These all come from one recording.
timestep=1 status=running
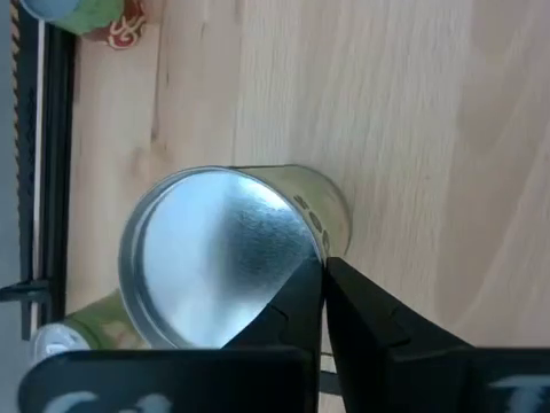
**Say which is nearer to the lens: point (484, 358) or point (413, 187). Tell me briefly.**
Should be point (484, 358).

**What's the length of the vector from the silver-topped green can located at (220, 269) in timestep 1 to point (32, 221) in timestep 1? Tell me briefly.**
0.386 metres

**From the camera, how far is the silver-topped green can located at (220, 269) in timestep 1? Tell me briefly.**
0.129 metres, roughly.

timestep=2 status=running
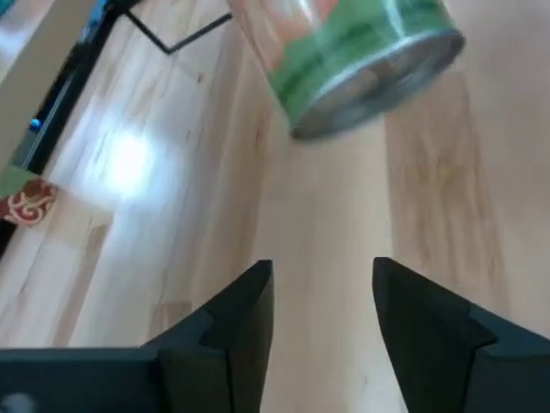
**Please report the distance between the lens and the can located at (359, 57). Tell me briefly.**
0.098 metres from the camera.

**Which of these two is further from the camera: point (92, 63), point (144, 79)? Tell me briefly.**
point (92, 63)

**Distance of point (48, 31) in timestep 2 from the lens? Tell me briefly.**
0.208 metres or so.

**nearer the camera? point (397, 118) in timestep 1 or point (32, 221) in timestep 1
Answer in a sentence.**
Point (397, 118) in timestep 1 is closest.

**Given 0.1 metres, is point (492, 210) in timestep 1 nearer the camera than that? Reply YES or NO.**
NO.

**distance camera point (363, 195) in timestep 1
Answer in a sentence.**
I'd estimate 0.194 metres.

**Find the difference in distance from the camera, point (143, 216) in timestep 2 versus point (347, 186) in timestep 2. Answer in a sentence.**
It's 0.108 metres farther away.

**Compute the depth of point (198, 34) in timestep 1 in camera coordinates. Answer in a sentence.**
I'd estimate 0.359 metres.

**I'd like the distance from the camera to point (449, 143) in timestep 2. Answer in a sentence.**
Point (449, 143) in timestep 2 sits about 0.186 metres away.

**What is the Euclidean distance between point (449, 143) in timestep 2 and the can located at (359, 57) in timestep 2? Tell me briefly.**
Around 0.110 metres, point to point.

